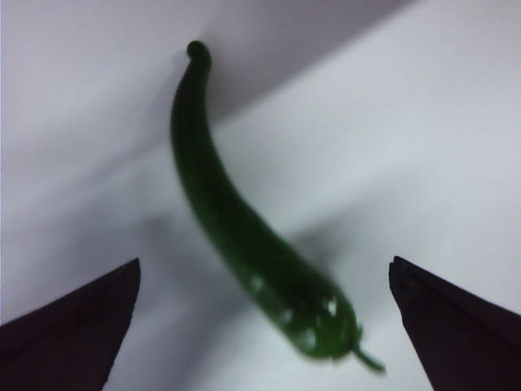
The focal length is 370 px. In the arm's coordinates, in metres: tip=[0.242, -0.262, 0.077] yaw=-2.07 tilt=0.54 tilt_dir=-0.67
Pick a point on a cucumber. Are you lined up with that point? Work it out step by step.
Cucumber: pixel (253, 236)
Spot straight below the gripper: (260, 269)
Offset right in the image ~ -0.003 m
Offset up in the image ~ 0.014 m
Image right, in the arm's axes = (cos(yaw), sin(yaw)) = (cos(-2.07), sin(-2.07)) = (-0.479, -0.878)
Image up, in the arm's axes = (-sin(yaw), cos(yaw)) = (0.878, -0.479)
Move = offset right * image right + offset up * image up = -0.003 * (-0.479, -0.878) + 0.014 * (0.878, -0.479) = (0.014, -0.004) m
Target = tip + move = (0.242, -0.262) + (0.014, -0.004) = (0.256, -0.266) m
Distance to move = sqrt(0.014**2 + (-0.004)**2) = 0.015 m
Lined up (within 0.02 m)? 0.015 < 0.02, so yes
